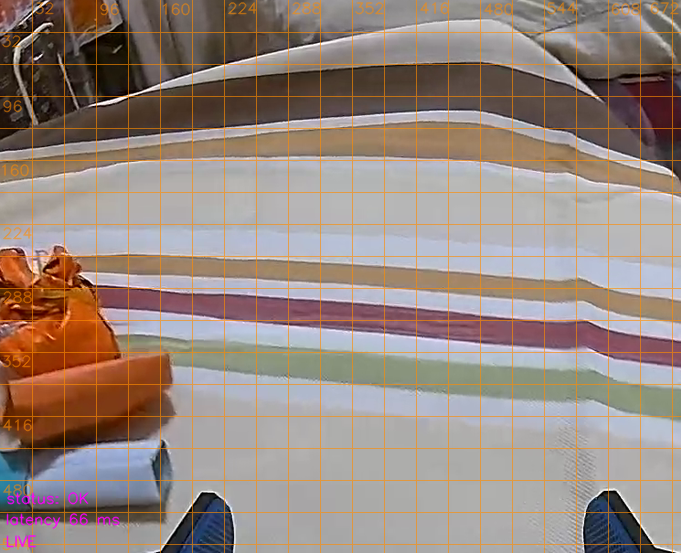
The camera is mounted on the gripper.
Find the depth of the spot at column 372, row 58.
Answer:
27.5 centimetres
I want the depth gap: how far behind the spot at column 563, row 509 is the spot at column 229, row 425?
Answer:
3.5 centimetres
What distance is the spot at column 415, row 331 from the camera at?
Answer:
17.1 centimetres
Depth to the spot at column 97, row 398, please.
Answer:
14.5 centimetres
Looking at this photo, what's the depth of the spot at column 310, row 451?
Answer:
14.4 centimetres
